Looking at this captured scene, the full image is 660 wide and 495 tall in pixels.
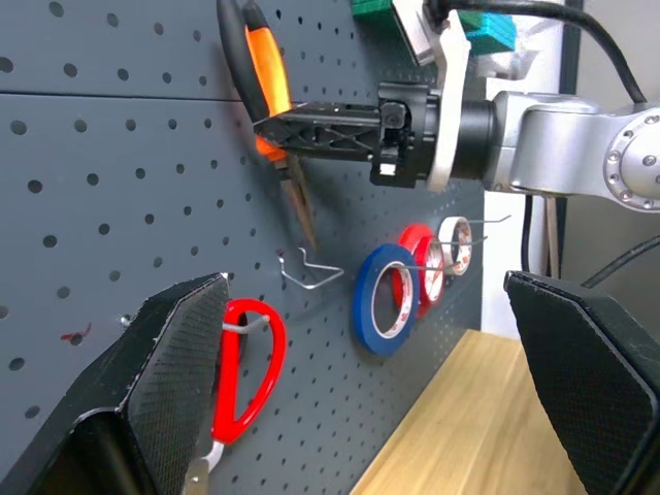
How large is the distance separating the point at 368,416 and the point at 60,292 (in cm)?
33.6

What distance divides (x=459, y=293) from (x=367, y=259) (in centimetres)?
32.1

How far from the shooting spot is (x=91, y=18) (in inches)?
7.37

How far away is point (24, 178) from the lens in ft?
0.565

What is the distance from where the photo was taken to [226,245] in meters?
0.267

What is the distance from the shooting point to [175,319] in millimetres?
75

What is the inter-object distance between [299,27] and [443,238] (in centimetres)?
32.9

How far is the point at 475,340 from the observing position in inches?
26.71

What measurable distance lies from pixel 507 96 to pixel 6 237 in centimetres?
26.1

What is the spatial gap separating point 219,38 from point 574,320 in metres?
0.254

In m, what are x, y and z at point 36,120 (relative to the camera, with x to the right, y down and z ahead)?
(-0.128, -0.057, 0.174)

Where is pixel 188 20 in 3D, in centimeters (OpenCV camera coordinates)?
(-8.2, -13.3, 22.9)

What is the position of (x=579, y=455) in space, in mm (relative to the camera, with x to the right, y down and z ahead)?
(46, 38, 74)

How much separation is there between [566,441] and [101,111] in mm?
223

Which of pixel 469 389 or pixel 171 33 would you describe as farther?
pixel 469 389

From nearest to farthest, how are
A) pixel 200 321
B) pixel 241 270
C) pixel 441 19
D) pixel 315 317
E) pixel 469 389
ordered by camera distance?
pixel 200 321, pixel 441 19, pixel 241 270, pixel 315 317, pixel 469 389

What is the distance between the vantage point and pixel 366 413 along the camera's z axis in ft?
1.409

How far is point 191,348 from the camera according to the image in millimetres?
81

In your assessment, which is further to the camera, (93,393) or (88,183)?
(88,183)

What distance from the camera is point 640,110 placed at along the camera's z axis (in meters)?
0.213

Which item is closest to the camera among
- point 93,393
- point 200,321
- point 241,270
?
point 93,393

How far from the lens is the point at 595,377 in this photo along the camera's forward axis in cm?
7.0
